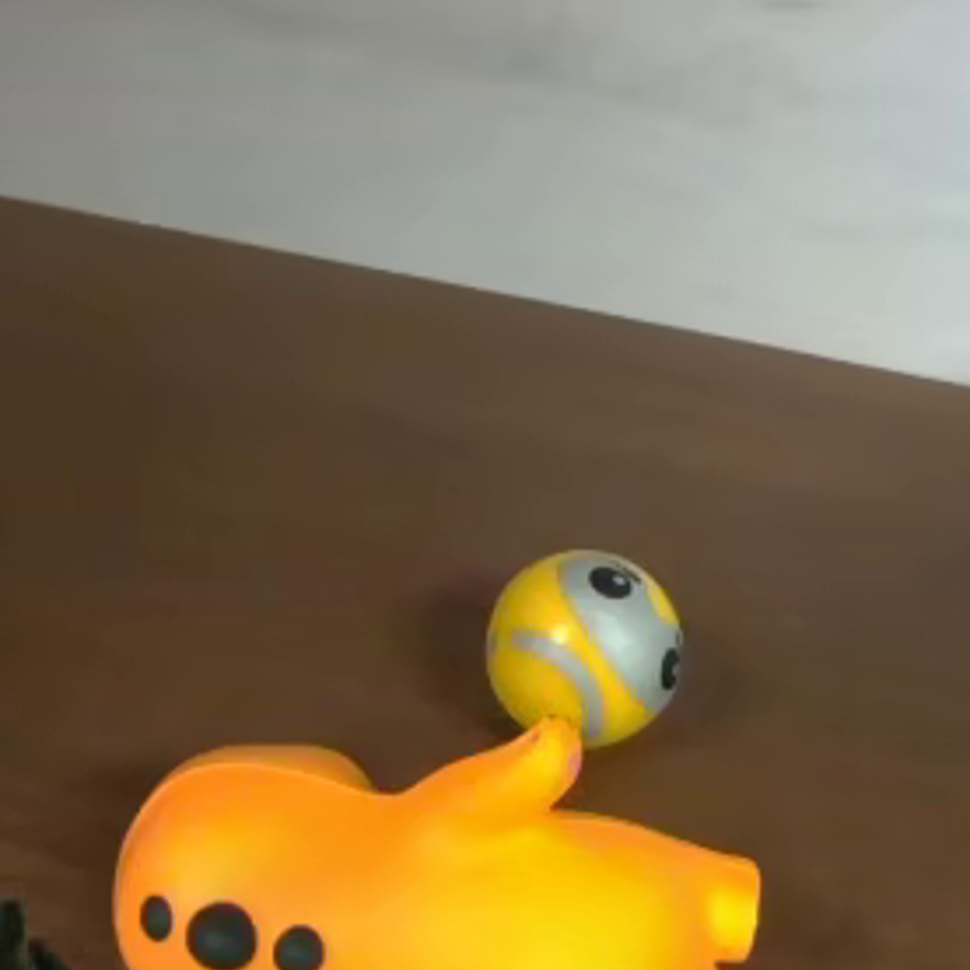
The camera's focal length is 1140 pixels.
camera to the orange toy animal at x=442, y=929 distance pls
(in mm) 215 mm.
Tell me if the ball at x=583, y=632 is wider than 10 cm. No.
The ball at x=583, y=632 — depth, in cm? 30.6 cm.
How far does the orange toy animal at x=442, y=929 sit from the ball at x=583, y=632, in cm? 10.7 cm.
